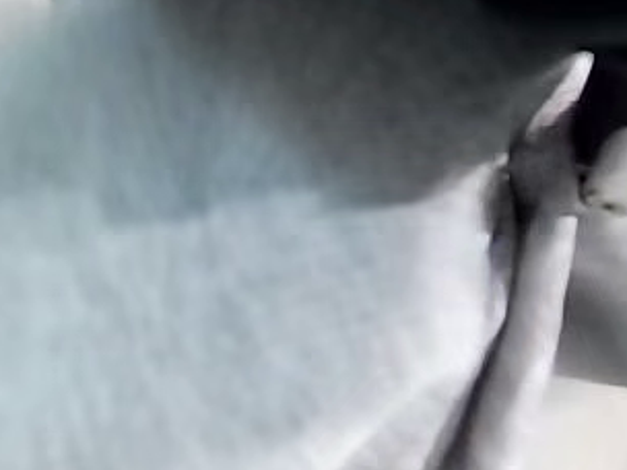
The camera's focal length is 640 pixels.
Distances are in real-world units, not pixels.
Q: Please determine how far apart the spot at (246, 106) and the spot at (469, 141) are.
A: ~52 millimetres
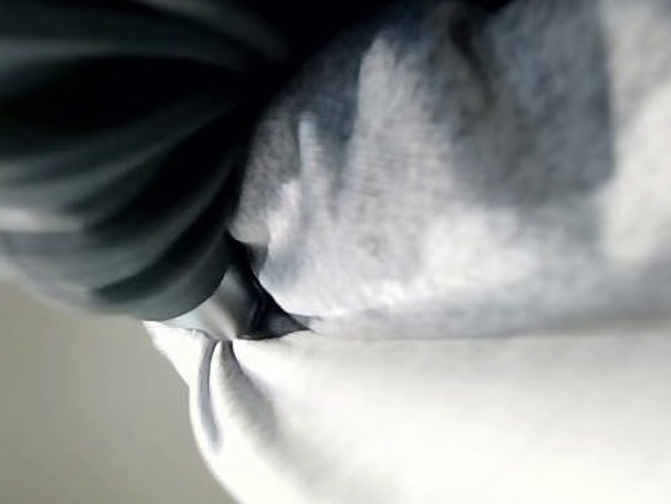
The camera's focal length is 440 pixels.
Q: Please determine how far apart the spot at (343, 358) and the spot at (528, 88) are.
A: ~51 millimetres
